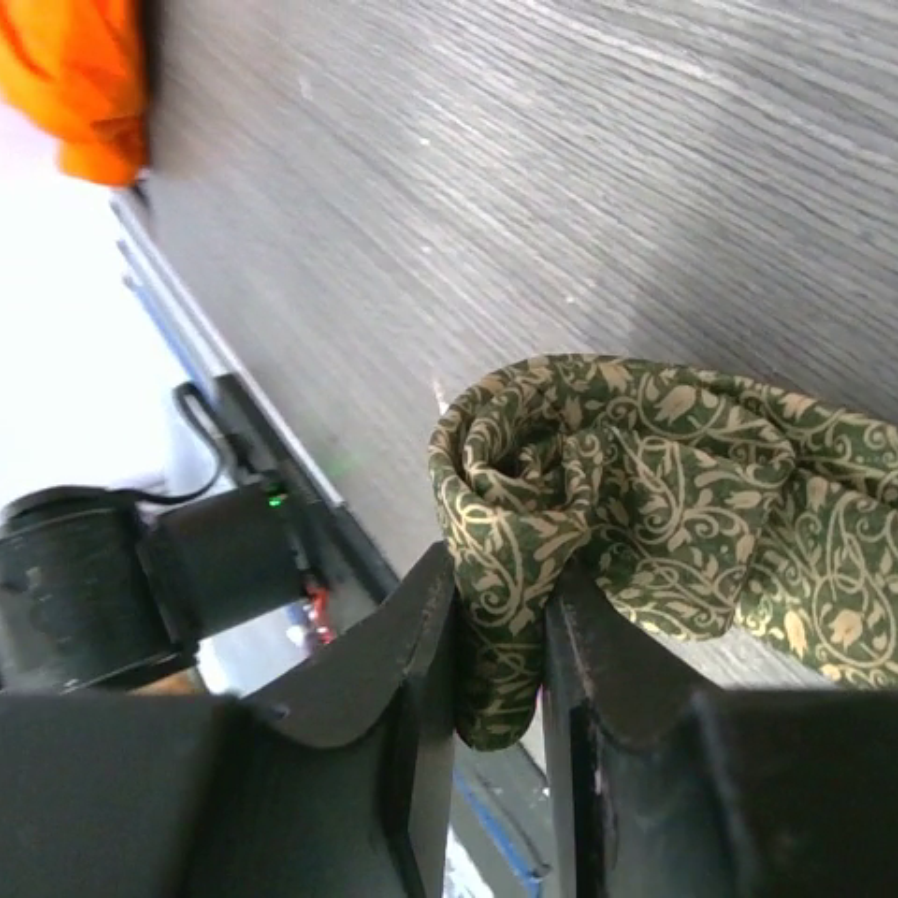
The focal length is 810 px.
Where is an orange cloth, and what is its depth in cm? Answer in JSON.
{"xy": [58, 45], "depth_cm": 34.3}
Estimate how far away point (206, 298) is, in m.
0.436
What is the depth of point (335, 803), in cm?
5.0
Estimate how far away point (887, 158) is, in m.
0.117
